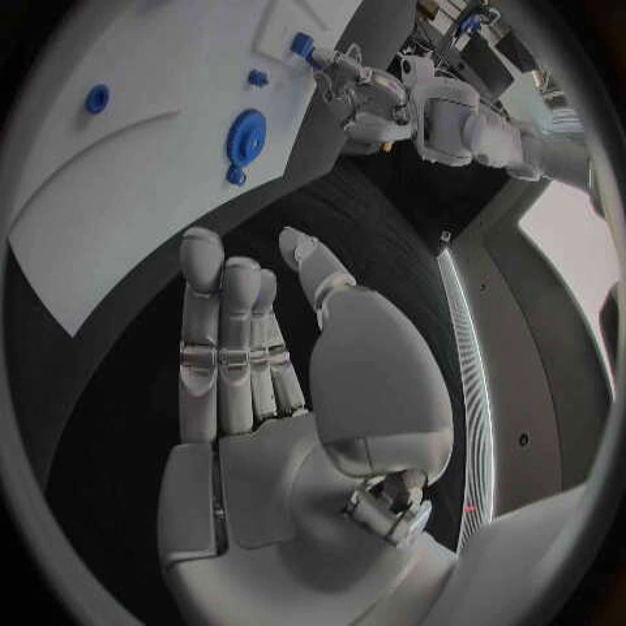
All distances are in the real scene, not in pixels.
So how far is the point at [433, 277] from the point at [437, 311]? Roughly 56 centimetres
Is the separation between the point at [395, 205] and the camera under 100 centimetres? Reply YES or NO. NO
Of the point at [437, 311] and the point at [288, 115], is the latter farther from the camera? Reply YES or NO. NO
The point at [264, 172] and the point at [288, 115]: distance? Roughly 9 centimetres
